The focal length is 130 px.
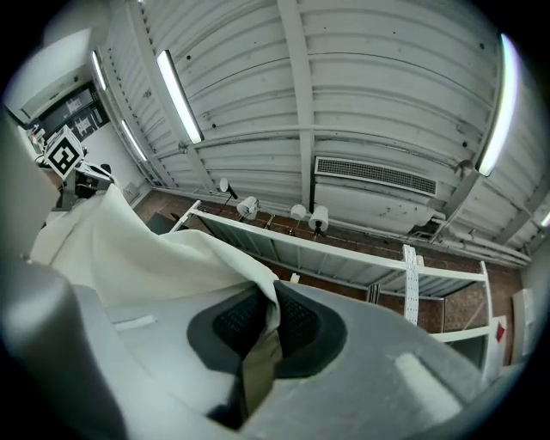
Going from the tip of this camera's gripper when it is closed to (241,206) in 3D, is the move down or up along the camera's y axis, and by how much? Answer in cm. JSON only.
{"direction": "up", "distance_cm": 16.2}

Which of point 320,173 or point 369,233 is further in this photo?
point 369,233

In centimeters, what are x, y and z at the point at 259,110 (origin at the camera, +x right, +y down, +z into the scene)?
(-12.5, -114.7, 114.5)

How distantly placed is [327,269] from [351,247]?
1.790ft

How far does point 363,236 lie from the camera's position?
4.552 feet

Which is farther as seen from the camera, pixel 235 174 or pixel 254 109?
pixel 235 174

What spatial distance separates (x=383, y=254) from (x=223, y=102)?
8.384ft

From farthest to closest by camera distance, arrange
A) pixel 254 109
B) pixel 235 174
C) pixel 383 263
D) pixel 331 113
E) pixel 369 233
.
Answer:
pixel 235 174 > pixel 369 233 > pixel 254 109 > pixel 331 113 > pixel 383 263

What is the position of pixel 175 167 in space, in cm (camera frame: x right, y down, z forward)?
(-235.7, -124.8, 263.6)

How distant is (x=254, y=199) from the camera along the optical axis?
1256mm

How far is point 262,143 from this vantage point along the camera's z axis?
1.48 metres

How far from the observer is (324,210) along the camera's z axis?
101.2cm

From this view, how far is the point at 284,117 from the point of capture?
1.13m

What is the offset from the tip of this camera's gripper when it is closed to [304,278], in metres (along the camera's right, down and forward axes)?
(0.338, 0.562, 1.106)

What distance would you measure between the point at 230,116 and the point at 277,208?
1.32m

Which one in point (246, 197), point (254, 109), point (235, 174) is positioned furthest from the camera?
point (246, 197)

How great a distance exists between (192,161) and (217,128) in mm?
862

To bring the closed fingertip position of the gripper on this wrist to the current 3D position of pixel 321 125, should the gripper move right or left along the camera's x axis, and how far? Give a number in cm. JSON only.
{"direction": "right", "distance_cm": 41.0}

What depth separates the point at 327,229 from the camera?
1565 mm

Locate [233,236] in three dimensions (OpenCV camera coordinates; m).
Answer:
(-0.405, 0.199, 1.327)

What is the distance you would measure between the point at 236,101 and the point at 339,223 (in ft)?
5.95

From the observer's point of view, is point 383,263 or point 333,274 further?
point 333,274

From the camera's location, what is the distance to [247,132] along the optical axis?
45.57 inches

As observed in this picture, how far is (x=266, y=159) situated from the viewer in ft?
5.36

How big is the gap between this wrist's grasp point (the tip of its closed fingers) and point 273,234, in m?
0.79

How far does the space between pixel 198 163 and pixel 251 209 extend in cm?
178.8

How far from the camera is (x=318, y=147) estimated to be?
4.102 feet
